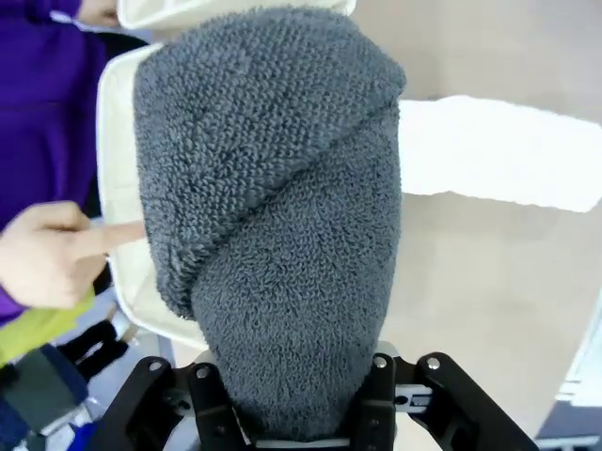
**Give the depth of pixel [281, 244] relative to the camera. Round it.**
3 inches

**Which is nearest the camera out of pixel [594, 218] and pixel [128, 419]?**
pixel [128, 419]

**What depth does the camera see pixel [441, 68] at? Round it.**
11 inches

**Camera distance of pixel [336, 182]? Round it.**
3 inches

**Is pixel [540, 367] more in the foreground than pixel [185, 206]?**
no

